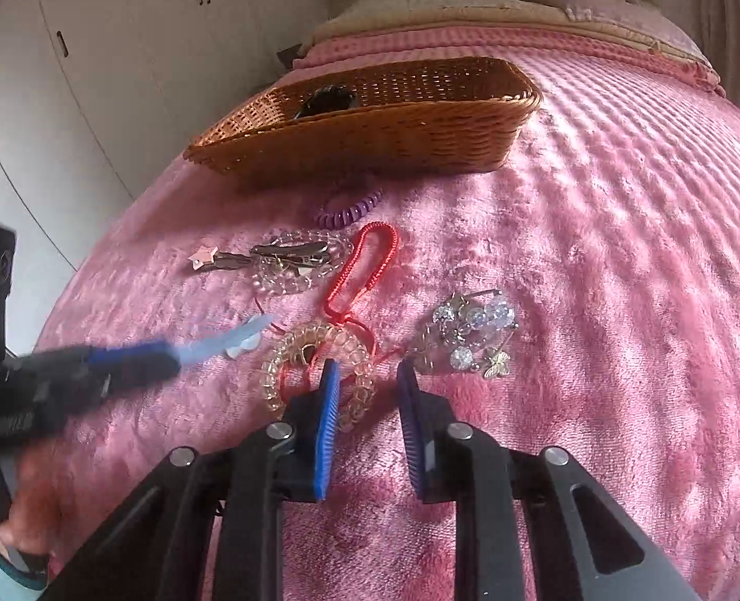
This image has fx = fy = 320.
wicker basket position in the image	371,138
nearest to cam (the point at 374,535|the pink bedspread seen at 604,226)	The point at 374,535
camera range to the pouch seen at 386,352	Pouch not visible
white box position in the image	No white box in view
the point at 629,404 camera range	92 mm
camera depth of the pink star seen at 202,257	204 mm
